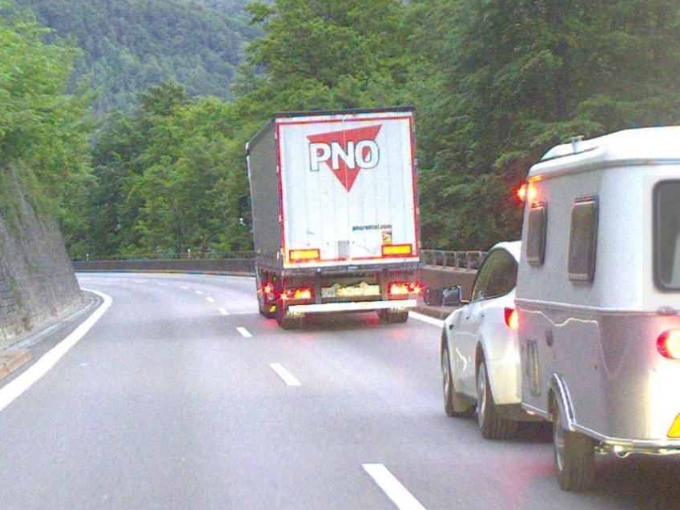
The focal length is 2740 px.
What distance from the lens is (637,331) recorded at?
48.9ft

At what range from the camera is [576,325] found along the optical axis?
1757 cm

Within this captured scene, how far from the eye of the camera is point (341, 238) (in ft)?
161

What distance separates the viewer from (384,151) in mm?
49044

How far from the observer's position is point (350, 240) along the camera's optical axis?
161ft

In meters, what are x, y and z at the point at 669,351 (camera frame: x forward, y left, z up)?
(14.51, -1.73, -0.50)

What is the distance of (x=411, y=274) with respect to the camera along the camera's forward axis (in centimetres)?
4947

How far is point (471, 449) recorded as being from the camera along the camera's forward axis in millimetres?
20834

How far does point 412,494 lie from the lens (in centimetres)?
1736

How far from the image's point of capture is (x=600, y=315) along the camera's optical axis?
53.8 feet
